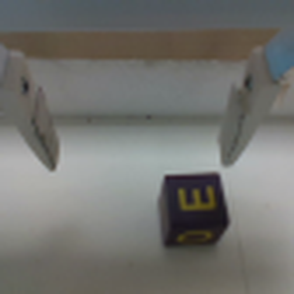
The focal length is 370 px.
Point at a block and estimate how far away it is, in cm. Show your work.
Location: (194, 208)
Opposite edges: (162, 208), (225, 208)
Size in pixels = 225 - 162 = 63 px
Real size ≈ 3.7 cm
Distance from the camera = focal length × real size / size in pixels = 370 × 3.7 / 63 = 21.7 cm
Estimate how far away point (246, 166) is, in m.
0.276
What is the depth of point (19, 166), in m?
0.262
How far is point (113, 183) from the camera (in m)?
0.260
